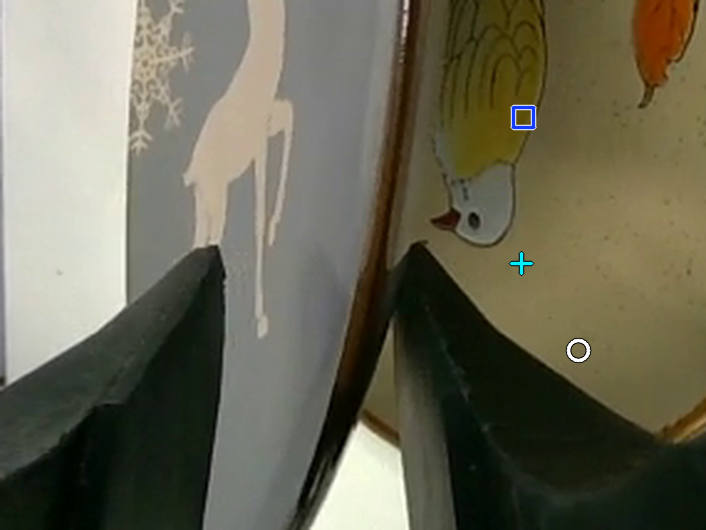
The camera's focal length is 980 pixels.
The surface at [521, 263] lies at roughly 20 cm from the camera.
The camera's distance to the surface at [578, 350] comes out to 19 cm.
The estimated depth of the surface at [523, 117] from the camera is 20 cm.
